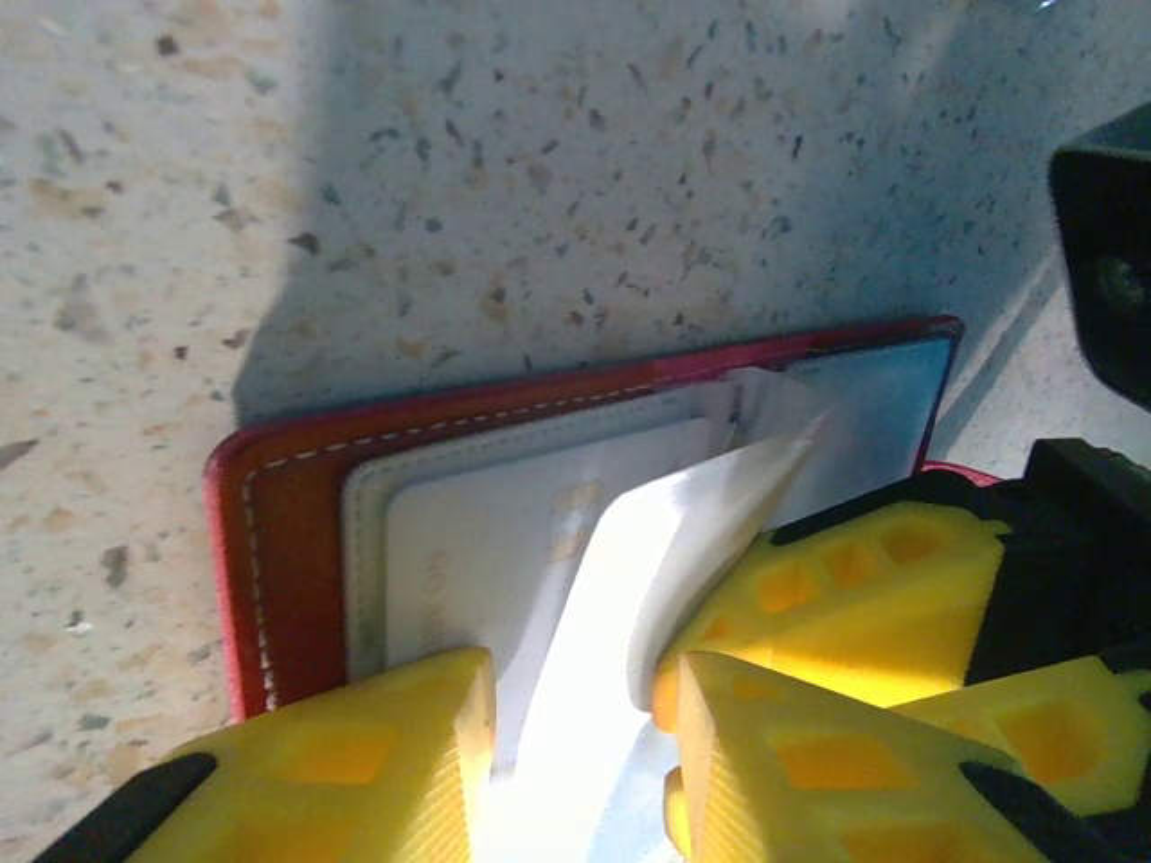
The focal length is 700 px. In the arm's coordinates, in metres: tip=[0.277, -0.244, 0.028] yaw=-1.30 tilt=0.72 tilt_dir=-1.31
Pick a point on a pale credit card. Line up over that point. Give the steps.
Pale credit card: pixel (486, 543)
Spot straight below the gripper: (536, 643)
Error right in the picture: about -0.007 m
Error up in the picture: about 0.022 m
Picture right, in the arm's axes = (cos(yaw), sin(yaw)) = (cos(-1.30), sin(-1.30)) = (0.267, -0.964)
Picture up, in the arm's axes = (-sin(yaw), cos(yaw)) = (0.964, 0.267)
Move = error right * picture right + error up * picture up = -0.007 * (0.267, -0.964) + 0.022 * (0.964, 0.267) = (0.019, 0.013) m
Goal = tip + move = (0.277, -0.244) + (0.019, 0.013) = (0.296, -0.231) m
Length of the move = sqrt(0.019^2 + 0.013^2) = 0.023 m
Lined up to begin with (within 0.02 m)? 0.023 >= 0.02, so no
